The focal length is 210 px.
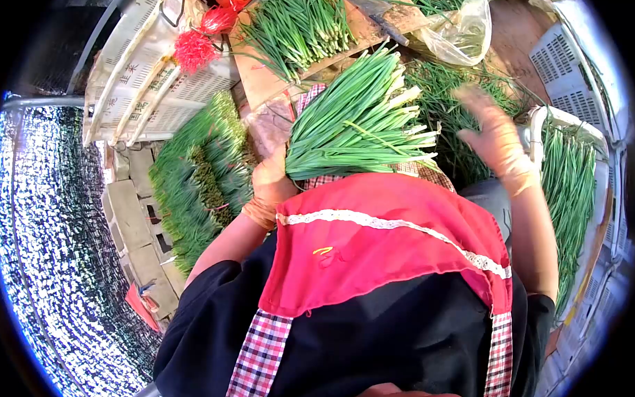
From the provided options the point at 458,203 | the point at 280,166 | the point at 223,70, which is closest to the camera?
the point at 458,203

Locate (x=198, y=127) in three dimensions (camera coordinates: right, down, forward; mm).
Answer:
(-569, -333, 860)

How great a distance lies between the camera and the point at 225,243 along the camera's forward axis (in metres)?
0.299

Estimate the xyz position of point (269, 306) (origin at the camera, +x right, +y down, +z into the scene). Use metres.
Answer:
(-0.033, 0.075, 0.133)

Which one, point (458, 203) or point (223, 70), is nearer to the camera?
point (458, 203)

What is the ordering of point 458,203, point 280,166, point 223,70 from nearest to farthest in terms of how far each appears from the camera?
point 458,203 < point 280,166 < point 223,70

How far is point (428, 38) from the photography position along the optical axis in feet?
1.228

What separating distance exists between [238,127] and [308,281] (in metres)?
0.815

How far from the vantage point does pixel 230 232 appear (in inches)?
12.29

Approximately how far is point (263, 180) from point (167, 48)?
0.567 m

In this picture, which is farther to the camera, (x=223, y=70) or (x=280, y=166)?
(x=223, y=70)

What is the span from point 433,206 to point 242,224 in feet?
0.863

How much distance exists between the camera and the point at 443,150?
1.866 ft

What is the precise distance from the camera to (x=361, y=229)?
17.2cm

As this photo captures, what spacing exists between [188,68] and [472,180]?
3.155ft

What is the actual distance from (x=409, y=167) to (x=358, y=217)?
1.339 ft

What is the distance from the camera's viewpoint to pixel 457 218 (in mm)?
170

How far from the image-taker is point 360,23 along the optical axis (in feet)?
1.325

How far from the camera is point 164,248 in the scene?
1119mm

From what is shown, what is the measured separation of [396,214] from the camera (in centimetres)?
18.1

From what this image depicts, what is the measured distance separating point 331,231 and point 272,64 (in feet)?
1.724

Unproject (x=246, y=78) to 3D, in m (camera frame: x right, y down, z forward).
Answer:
(-0.211, -0.354, 0.538)
